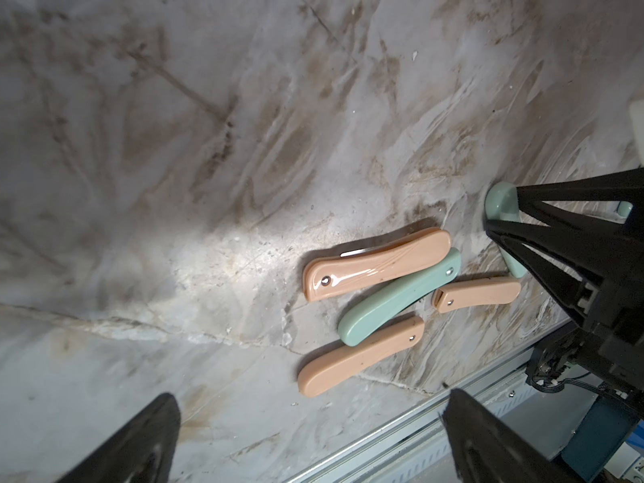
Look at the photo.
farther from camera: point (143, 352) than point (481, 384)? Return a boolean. false
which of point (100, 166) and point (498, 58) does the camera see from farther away point (498, 58)
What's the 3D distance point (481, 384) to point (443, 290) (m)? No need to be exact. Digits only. 0.19
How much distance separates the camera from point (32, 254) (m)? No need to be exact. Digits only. 0.09
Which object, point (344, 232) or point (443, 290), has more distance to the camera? point (443, 290)
